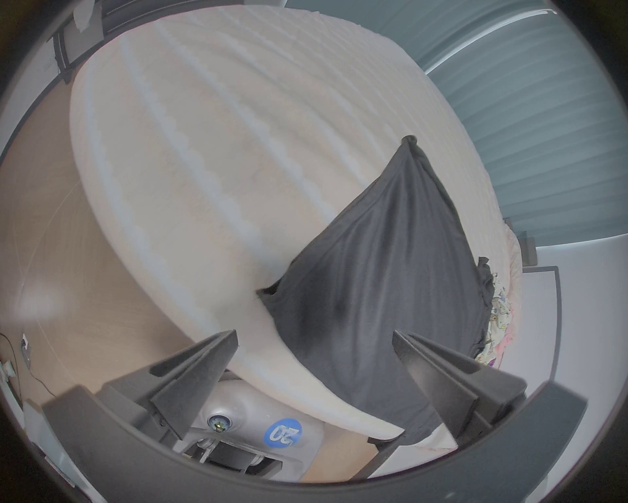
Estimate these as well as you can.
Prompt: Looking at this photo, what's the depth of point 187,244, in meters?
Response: About 0.117 m.

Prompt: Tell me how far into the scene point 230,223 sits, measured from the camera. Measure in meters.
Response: About 0.133 m.

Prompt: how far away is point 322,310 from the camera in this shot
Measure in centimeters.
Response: About 15.4 cm.

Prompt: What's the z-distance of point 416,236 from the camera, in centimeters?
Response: About 23.0 cm.

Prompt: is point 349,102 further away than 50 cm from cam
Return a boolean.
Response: False

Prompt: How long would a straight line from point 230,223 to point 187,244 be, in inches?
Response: About 1.6 in.

